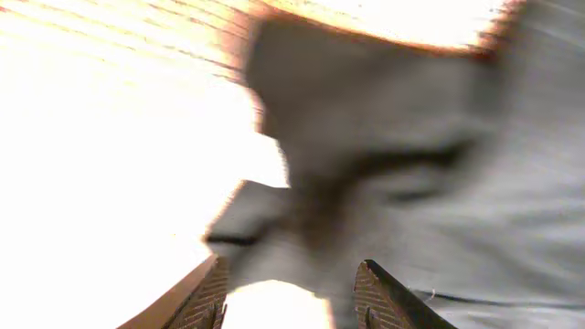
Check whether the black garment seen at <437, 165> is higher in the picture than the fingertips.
yes
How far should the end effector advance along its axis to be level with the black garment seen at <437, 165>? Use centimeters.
5.2
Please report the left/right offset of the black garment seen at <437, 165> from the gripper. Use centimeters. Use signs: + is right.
6.7
